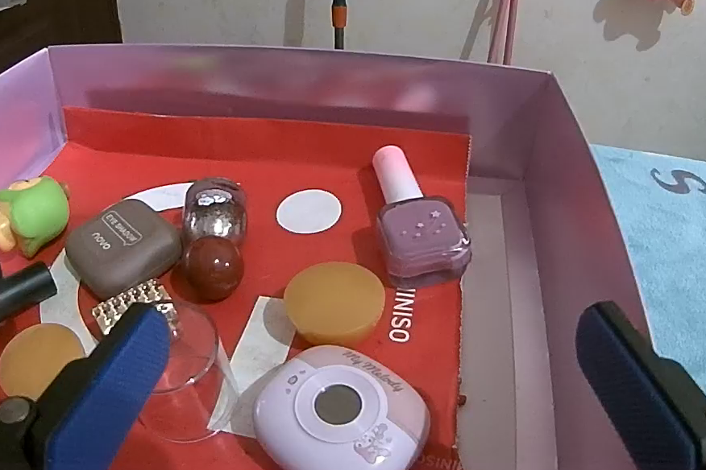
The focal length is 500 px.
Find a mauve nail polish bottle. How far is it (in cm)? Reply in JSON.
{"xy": [421, 232], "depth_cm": 20.1}
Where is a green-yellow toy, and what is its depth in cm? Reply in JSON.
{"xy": [31, 211], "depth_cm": 19.2}
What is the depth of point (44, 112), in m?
0.273
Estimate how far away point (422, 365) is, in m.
0.169
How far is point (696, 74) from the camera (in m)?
1.077
